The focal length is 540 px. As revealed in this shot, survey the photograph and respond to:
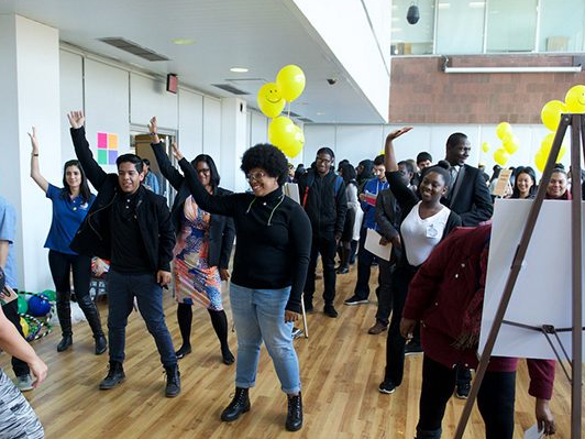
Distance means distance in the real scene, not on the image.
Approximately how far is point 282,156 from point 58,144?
339 centimetres

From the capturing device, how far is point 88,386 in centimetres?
376

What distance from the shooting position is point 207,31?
5.64m

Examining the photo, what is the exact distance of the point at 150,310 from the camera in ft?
11.9

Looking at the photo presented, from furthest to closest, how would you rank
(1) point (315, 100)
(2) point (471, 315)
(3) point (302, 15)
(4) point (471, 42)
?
(4) point (471, 42) → (1) point (315, 100) → (3) point (302, 15) → (2) point (471, 315)

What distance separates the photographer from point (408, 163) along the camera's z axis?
7.51 meters

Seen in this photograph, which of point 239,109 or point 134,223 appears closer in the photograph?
point 134,223

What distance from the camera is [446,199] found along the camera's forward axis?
4262mm

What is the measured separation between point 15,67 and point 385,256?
387cm

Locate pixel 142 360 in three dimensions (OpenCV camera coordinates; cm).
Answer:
(-124, 116, 436)

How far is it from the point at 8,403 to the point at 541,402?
2197 millimetres

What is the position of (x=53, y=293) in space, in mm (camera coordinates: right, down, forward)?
(-2512, 773, 5487)

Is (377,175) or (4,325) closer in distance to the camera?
(4,325)

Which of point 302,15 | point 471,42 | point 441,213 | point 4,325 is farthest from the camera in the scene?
point 471,42

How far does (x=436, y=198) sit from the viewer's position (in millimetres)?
3688

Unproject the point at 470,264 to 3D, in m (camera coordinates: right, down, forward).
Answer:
(0.76, 0.19, 2.37)

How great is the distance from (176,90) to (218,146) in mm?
2514

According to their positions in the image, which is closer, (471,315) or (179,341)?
(471,315)

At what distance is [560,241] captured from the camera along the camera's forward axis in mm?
2050

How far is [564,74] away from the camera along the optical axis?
1593 cm

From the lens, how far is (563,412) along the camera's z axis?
3733 mm

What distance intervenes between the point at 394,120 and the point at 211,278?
44.6 ft

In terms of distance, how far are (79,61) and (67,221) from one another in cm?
313
